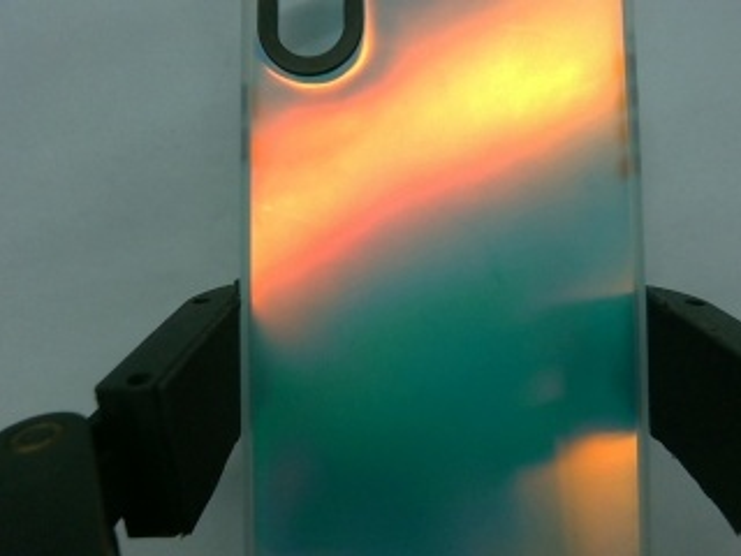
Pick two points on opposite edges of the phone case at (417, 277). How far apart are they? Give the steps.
True size ~ 6.5 cm
Edges: (248, 277), (637, 277)
Size in the image = 637 - 248 = 389 px
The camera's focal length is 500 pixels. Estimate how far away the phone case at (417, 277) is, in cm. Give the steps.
Depth = focal length * true size / size in the image = 500 * 6.5 / 389 = 8.4 cm
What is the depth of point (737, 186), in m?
0.118
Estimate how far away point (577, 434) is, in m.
0.085
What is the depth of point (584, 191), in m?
0.084
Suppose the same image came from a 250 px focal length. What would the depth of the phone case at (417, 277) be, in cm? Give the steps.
Depth = focal length * true size / size in the image = 250 * 6.5 / 389 = 4.2 cm
